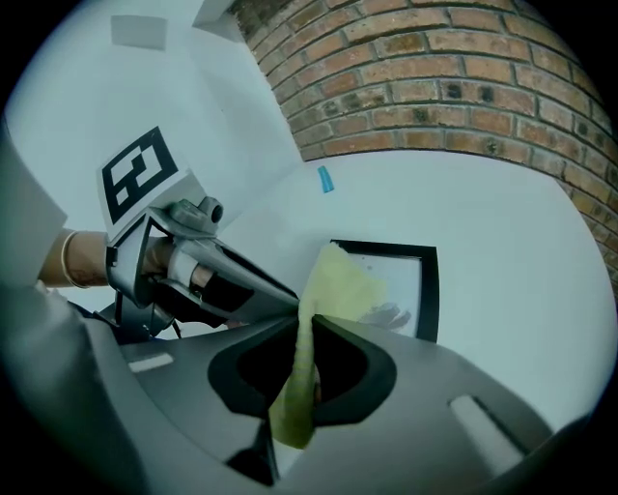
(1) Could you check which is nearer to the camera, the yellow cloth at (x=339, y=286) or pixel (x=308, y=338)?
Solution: Pixel (x=308, y=338)
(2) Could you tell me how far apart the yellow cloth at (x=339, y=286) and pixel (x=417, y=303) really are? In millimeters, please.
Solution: 68 millimeters
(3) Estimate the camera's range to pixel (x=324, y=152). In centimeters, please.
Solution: 45.6 centimeters
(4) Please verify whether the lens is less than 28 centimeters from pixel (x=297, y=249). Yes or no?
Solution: Yes
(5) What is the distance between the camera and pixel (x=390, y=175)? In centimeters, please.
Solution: 24.6 centimeters
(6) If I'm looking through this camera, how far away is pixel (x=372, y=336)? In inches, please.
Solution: 2.6 inches
